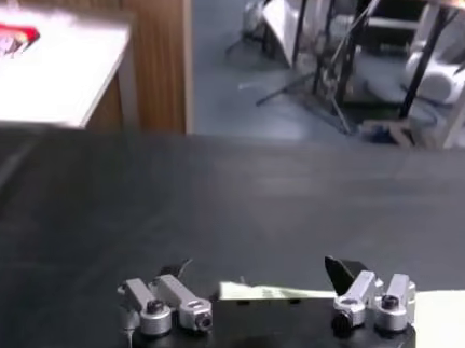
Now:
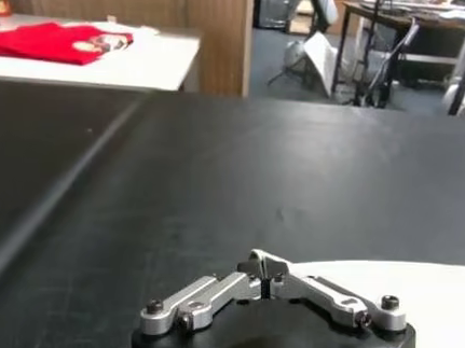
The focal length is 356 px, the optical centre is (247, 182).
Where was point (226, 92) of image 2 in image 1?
[167, 86]
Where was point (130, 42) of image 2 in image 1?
[32, 40]
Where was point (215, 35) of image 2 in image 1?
[151, 16]
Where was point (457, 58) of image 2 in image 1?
[419, 22]
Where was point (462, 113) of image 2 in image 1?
[423, 84]
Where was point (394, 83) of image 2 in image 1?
[357, 50]
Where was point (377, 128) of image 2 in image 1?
[335, 182]
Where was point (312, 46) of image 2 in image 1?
[271, 13]
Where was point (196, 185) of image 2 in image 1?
[72, 341]
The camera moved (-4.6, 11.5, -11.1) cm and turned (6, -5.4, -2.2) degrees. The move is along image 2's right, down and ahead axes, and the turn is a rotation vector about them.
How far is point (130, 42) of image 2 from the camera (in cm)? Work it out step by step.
Match in image 1: (32, 40)
Lens distortion: small
Corrected for the turn = (32, 40) rotated by (-6, 5.4, 2.2) degrees = (86, 81)
Shift in x = 86 - 130 = -44 px
Pixels from centre = 86 - 247 = -161 px
Depth = (focal length * move right - pixels from centre * move ahead) / shift = (356 * (-4.6) - (-161) * (-11.1)) / (-44) = (-1637.6 - 1787.1) / (-44) = -3424.7 / (-44) = 77.8 cm
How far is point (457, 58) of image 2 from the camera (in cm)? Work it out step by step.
Match in image 1: (419, 22)
Lens distortion: small
Corrected for the turn = (419, 22) rotated by (-6, 5.4, 2.2) degrees = (460, 65)
Shift in y = 65 - 58 = 7 px, too small to triangulate
Depth ≈ 352.3 cm
